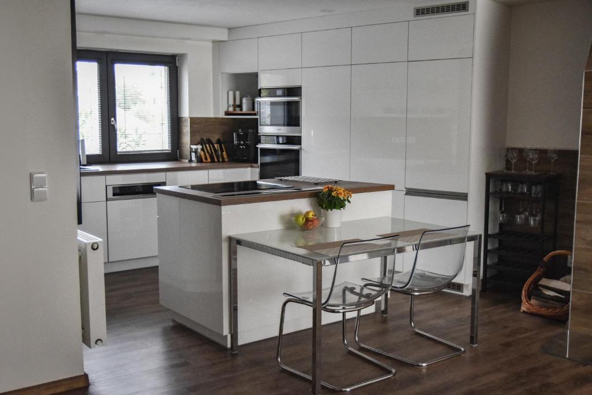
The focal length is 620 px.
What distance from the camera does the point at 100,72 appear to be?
6.34 metres

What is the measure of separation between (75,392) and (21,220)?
0.96 meters

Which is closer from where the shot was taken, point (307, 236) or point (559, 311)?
point (307, 236)

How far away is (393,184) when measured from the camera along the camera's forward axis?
216 inches

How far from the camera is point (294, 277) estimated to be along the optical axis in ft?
13.7

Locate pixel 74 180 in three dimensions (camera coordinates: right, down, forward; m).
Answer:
(-1.17, -0.09, 3.28)

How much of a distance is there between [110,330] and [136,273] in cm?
161

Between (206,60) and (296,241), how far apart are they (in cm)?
386

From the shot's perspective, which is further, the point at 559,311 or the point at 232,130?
the point at 232,130

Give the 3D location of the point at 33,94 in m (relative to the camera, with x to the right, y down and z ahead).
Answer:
(-1.31, -0.51, 3.11)

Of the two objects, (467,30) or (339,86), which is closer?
(467,30)

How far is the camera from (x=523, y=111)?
5.45 meters

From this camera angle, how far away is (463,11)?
16.1 feet

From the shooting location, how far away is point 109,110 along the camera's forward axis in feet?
21.1

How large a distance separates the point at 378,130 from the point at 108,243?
2.68 meters

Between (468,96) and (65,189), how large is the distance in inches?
125

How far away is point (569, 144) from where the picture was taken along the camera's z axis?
5.19 metres

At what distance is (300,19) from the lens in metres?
6.09

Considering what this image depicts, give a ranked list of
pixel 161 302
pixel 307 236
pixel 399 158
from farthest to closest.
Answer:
pixel 399 158 > pixel 161 302 > pixel 307 236

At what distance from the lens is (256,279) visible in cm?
397

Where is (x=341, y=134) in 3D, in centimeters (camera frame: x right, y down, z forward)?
(43, -59, 584)

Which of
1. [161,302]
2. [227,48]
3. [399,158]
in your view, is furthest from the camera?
[227,48]

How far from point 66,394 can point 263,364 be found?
1109 millimetres
